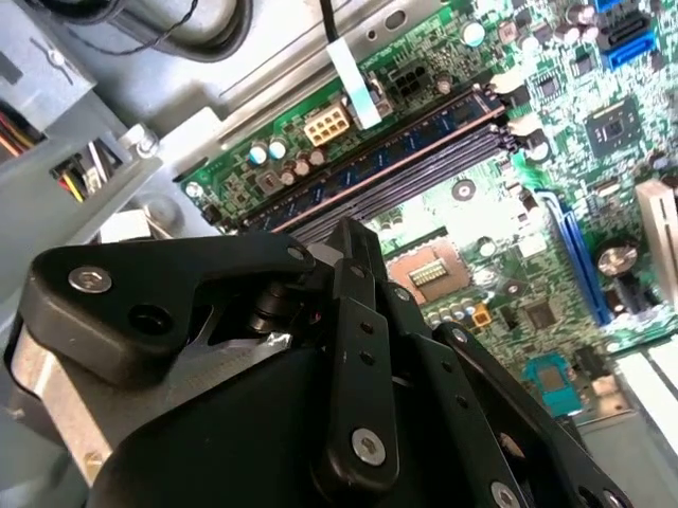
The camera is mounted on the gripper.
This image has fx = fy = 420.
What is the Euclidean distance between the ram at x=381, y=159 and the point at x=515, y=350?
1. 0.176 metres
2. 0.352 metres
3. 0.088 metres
1.
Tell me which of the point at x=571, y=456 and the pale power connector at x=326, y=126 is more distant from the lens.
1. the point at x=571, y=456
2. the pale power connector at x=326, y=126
2.
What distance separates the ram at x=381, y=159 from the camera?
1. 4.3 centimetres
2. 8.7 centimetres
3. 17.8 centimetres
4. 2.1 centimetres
3.
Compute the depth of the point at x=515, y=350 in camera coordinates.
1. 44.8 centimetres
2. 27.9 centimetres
2.
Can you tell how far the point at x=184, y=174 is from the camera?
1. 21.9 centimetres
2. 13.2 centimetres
1.
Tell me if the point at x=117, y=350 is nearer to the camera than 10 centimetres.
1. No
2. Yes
2.
